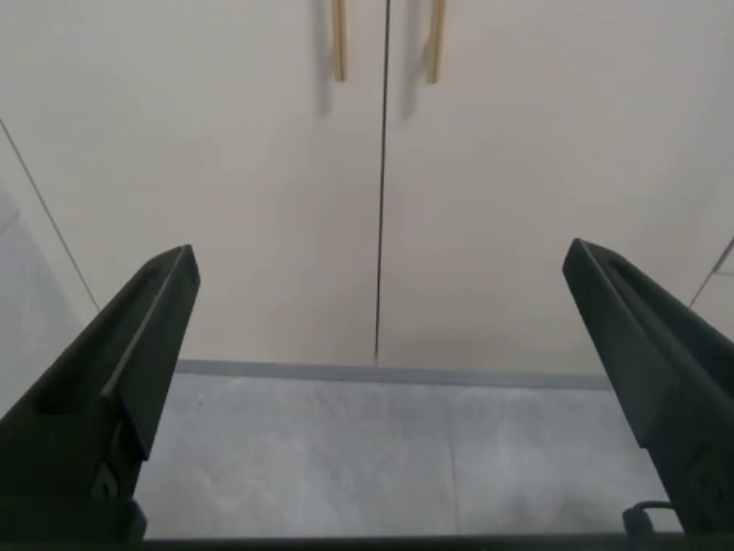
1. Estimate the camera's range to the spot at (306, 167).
20.4in
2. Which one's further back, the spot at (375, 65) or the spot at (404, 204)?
the spot at (404, 204)
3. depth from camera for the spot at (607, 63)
17.5in
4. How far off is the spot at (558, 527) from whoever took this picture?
26.8in
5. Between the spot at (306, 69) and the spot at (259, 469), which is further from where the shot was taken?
the spot at (259, 469)
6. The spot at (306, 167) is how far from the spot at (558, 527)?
23.0in
